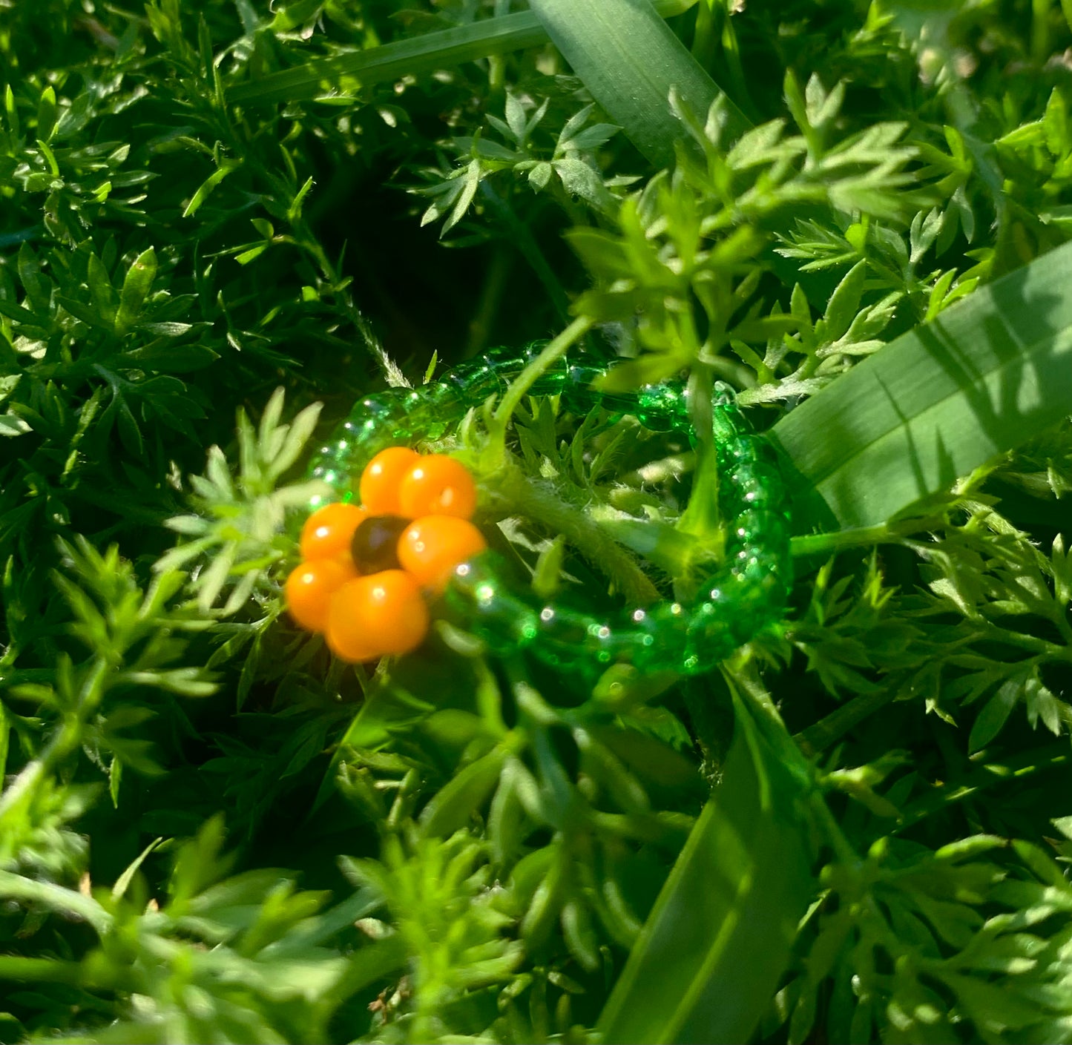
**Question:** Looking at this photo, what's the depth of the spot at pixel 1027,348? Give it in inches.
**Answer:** 2.9 in

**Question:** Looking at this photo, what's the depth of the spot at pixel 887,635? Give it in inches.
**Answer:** 2.9 in

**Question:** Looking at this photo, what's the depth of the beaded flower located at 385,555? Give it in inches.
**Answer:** 2.8 in

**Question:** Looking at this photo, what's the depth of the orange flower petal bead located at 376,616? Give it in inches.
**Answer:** 2.7 in

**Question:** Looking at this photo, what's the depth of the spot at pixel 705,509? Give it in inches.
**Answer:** 2.9 in

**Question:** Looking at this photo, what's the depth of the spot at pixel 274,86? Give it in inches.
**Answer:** 3.7 in

